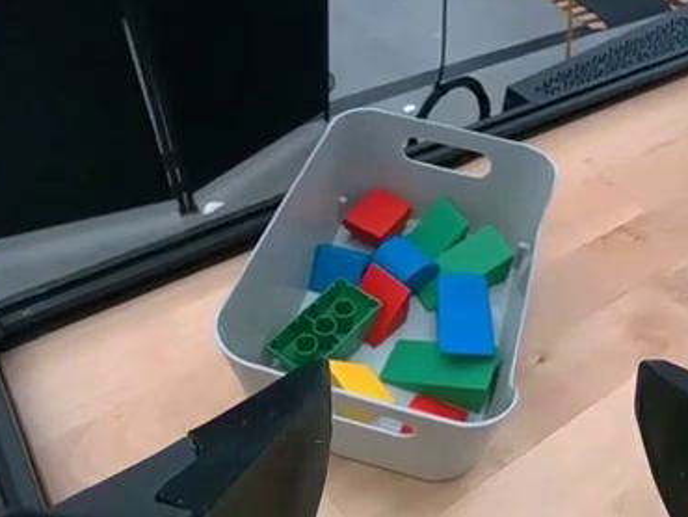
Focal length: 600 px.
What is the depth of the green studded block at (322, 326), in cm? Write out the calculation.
Actual size ≈ 3.8 cm
Opposite edges: (306, 309), (349, 356)
Apparent size = sqrt((349 - 306)^2 + (356 - 309)^2) = 64 px
Depth = focal length * actual size / apparent size = 600 * 3.8 / 64 = 35.6 cm
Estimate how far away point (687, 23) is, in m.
1.242
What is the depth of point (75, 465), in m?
0.303
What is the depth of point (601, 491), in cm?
32.0
